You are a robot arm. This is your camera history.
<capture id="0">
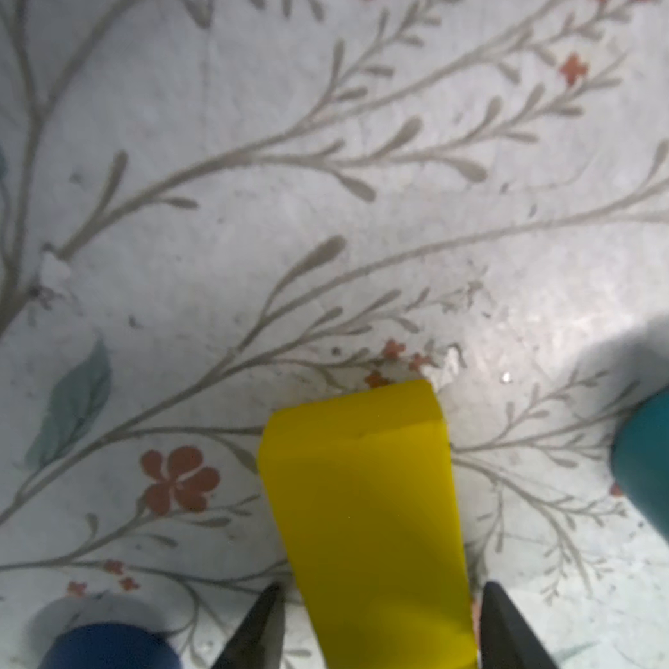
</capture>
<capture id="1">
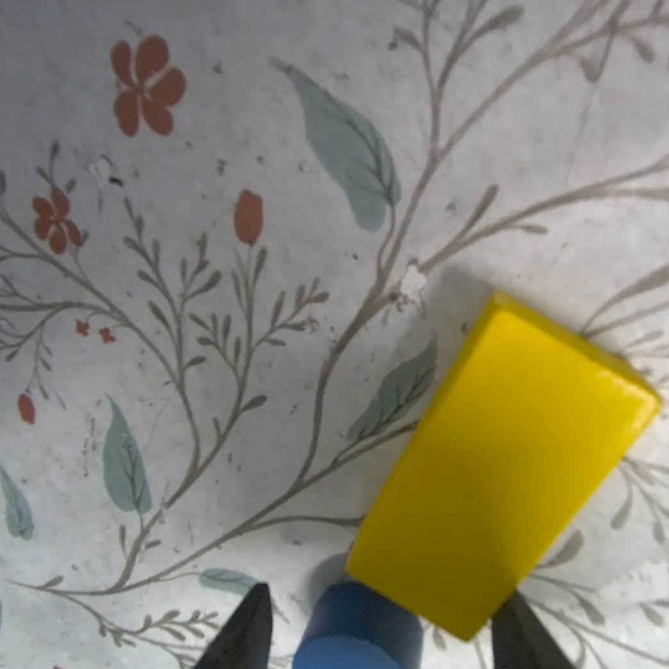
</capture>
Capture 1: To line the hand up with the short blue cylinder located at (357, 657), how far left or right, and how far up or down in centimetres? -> left by 0.4, down by 1.1
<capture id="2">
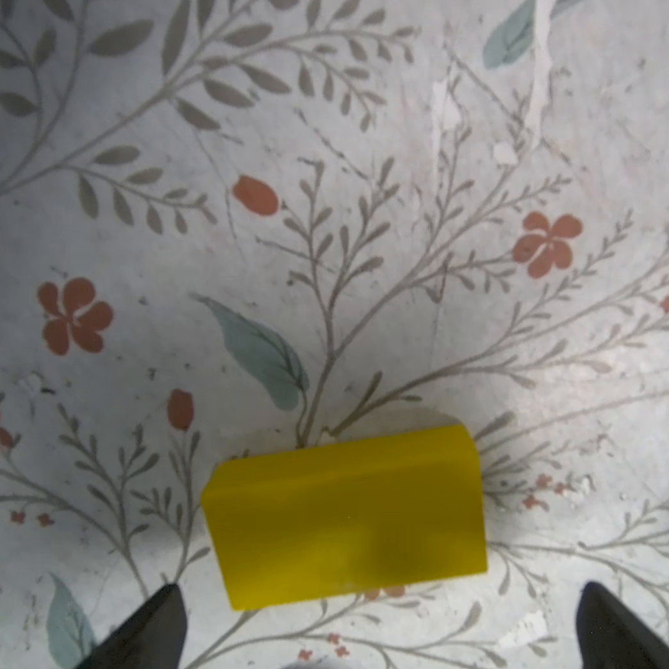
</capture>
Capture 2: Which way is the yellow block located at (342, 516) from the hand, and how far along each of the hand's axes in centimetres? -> left by 0.7, up by 1.7, forward by 1.0
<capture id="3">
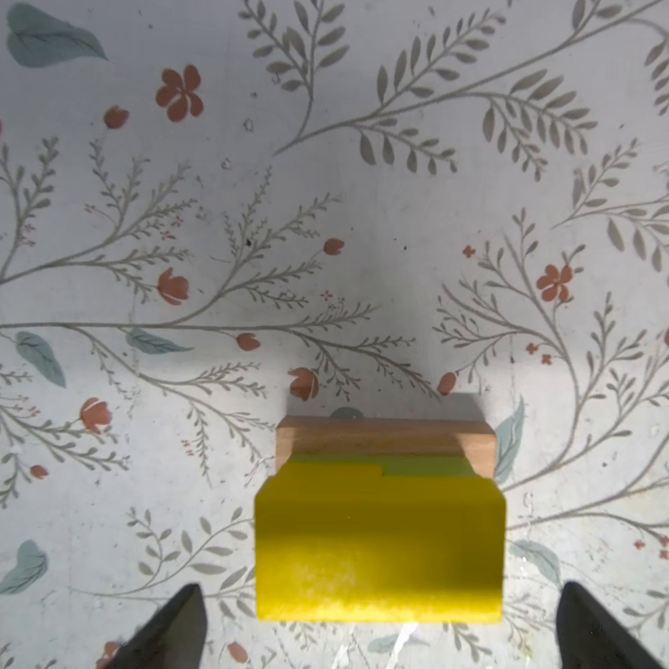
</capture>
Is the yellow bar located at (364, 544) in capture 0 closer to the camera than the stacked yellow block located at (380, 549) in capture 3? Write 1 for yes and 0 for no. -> 1
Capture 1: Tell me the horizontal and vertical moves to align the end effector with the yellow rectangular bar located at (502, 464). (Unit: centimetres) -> right by 2.3, up by 3.7
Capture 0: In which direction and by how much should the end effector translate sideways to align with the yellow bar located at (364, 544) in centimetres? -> left by 0.2
